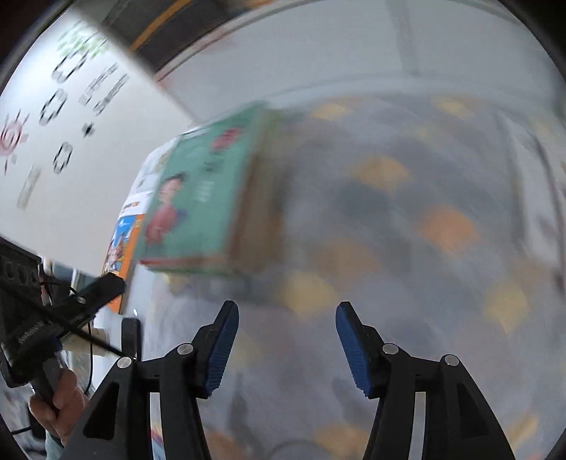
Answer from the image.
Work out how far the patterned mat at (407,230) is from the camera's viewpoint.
Around 0.164 m.
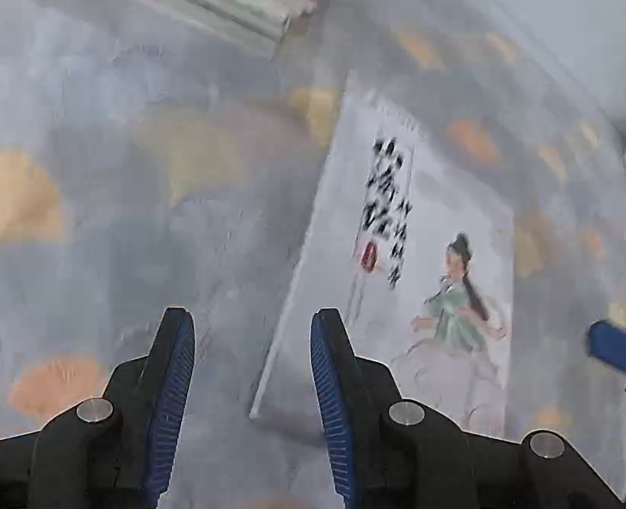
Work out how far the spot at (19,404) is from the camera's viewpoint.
Around 0.149 m.
